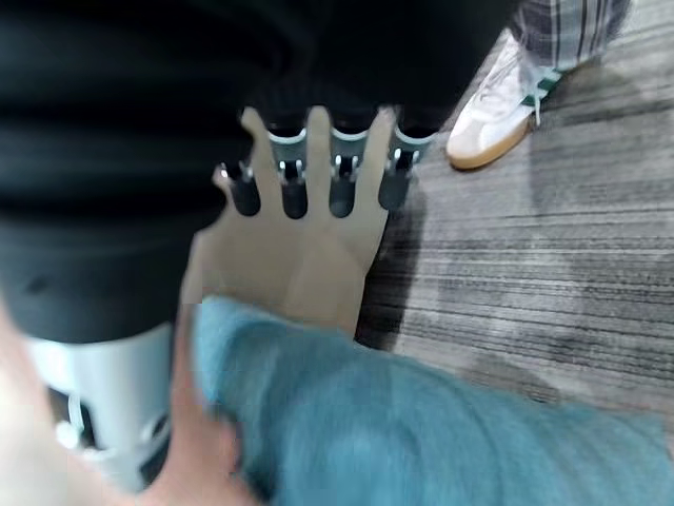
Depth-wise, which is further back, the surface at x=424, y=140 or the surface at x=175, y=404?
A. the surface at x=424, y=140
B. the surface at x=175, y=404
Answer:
A
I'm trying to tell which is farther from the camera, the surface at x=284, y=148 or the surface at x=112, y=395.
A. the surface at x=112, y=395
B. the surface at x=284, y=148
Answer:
B
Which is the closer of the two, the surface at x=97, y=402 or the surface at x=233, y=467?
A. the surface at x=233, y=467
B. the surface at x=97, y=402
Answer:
B
